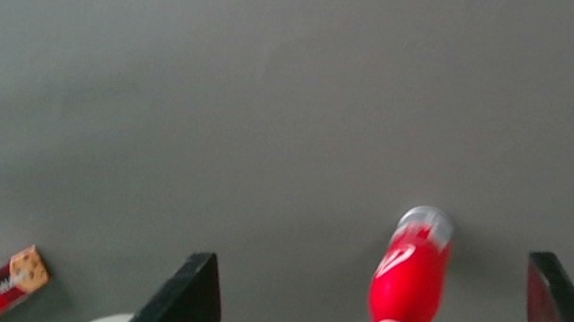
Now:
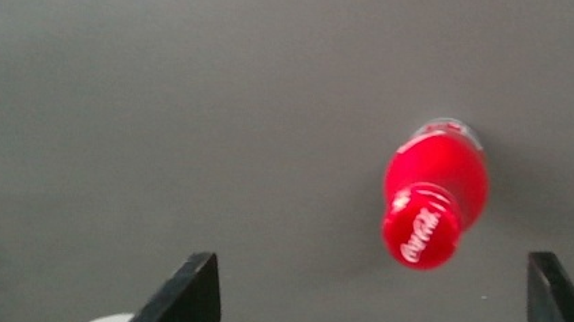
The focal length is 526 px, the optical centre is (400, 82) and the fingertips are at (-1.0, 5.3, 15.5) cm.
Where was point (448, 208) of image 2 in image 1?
out of view
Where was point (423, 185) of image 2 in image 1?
out of view
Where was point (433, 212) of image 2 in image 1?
out of view
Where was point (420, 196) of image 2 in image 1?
out of view
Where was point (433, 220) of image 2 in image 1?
out of view
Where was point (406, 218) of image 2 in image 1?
out of view
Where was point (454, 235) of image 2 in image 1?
out of view
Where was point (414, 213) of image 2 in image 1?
out of view
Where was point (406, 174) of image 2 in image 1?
[380, 303]
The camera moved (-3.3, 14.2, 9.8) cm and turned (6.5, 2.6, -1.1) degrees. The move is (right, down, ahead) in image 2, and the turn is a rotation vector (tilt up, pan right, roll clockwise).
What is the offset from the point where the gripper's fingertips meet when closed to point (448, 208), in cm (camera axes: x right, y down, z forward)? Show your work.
In image 1: out of view, so can't triangulate
Estimated depth ~ 18.1 cm
Right of the camera = (x - centre x) * depth / focal length = (448 - 400) * 18.1 / 526 = 1.7 cm
Down from the camera = (y - centre y) * depth / focal length = (208 - 82) * 18.1 / 526 = 4.3 cm
Offset = (right, down, depth) - fingertips = (1.7, 4.3, 18.1) - (-1.0, 5.3, 15.5) = (2.7, -1.0, 2.6) cm
Between the fingers? no
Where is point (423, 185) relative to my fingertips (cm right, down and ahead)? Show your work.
In image 1: out of view, so can't triangulate
Estimated depth ~ 19.5 cm
Right of the camera = (x - centre x) * depth / focal length = (423 - 400) * 19.5 / 526 = 0.9 cm
Down from the camera = (y - centre y) * depth / focal length = (185 - 82) * 19.5 / 526 = 3.8 cm
Offset = (right, down, depth) - fingertips = (0.9, 3.8, 19.5) - (-1.0, 5.3, 15.5) = (1.9, -1.5, 4.0) cm
Between the fingers? no
